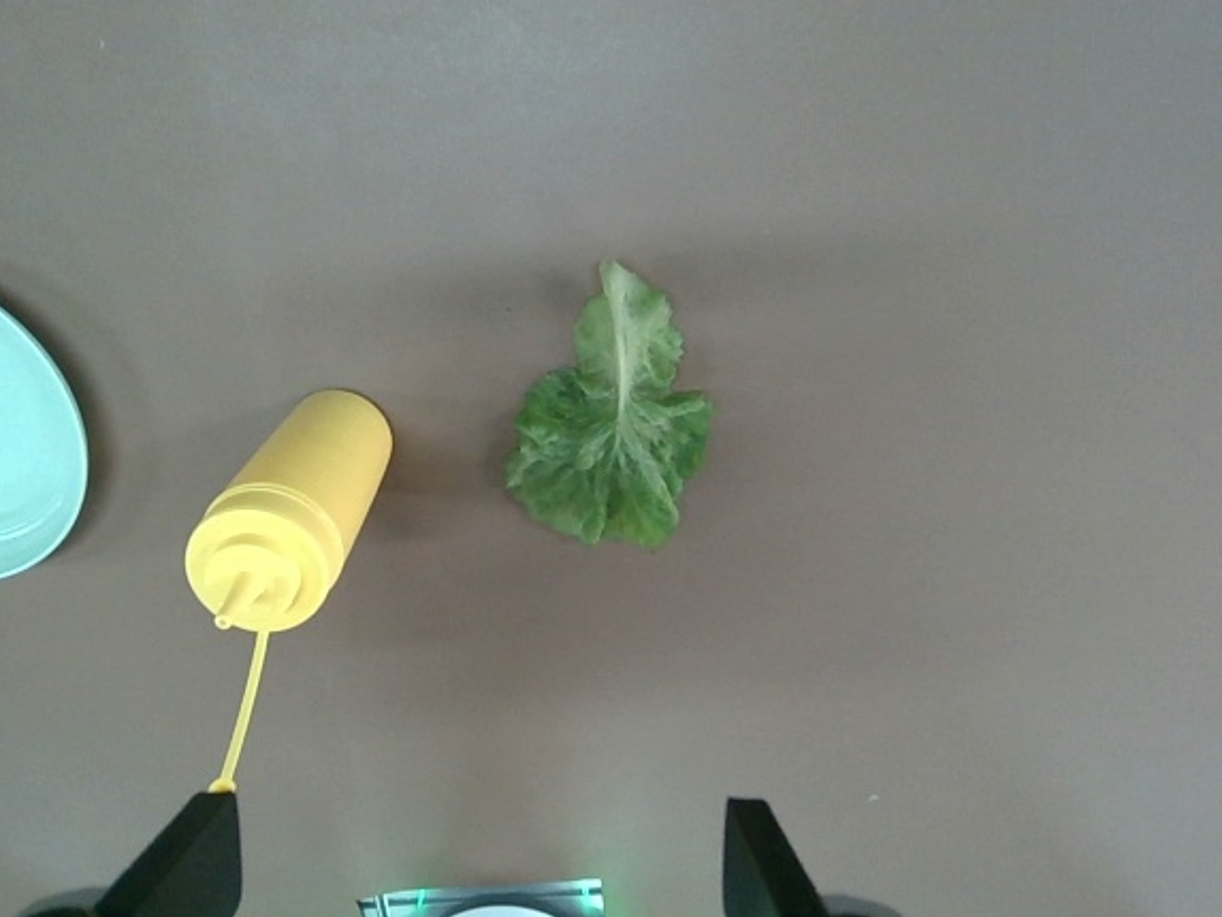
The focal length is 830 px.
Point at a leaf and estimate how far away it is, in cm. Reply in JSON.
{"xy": [608, 453], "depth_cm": 48.6}
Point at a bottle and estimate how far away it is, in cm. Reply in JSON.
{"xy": [267, 553], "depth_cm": 33.8}
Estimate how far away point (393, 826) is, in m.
0.637
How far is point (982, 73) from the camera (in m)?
0.415
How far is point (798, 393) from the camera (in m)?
0.489
